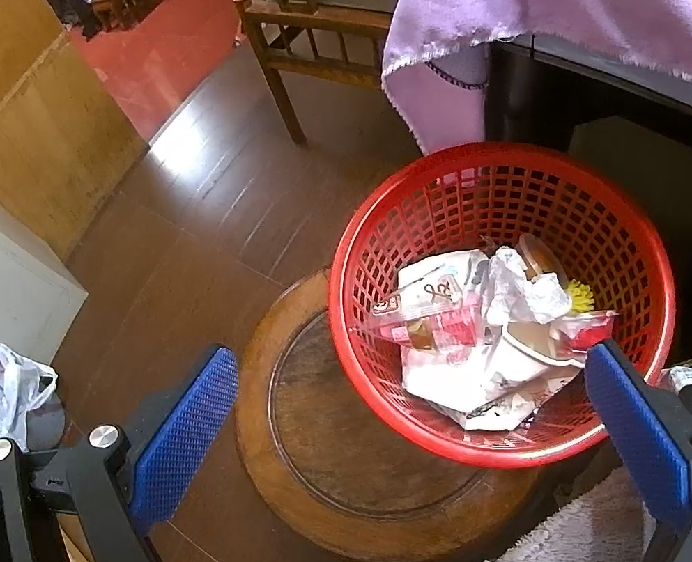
Prompt: How much farther away does pixel (226, 535) sit than pixel (277, 372)? [mm] Roughly is fine.
Response: About 294 millimetres.

Prompt: Could you estimate how far pixel (397, 375) is from the camera? [mm] Roughly is fine.
Response: About 306 millimetres.

Prompt: Work out how far pixel (77, 92) is from the camera's viewpoint. [mm] Roughly is fine.
Response: About 1076 millimetres.

Prompt: Not the pixel distance, the real one: how far is pixel (277, 372) from pixel (189, 534)? [mm] Roughly is fine.
Response: About 600 millimetres.

Prompt: From where this photo was taken, how far away is pixel (56, 104)? [mm] Roughly is fine.
Response: About 1030 millimetres.

Prompt: depth from camera for pixel (189, 534)
[mm] Roughly is fine.
Response: About 745 millimetres.

